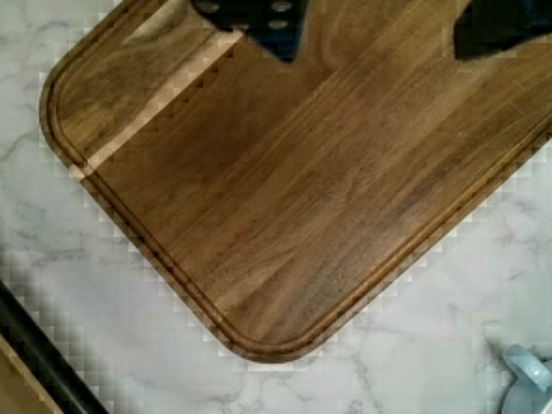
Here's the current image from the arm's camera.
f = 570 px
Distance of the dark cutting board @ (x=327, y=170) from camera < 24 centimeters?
No.
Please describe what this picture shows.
The picture shows a brown wooden board with rounded corners and a grooved border lying on a pale, marble-patterned surface, with dark gripper parts at the top and a light blue-grey object at the lower right.
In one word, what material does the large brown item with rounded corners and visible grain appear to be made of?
Wood
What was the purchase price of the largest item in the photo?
The photo cannot show that.
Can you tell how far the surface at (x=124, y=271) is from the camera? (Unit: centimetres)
46.7
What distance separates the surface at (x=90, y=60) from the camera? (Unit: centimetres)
47.2
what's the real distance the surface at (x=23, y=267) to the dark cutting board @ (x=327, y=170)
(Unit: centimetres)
26.1
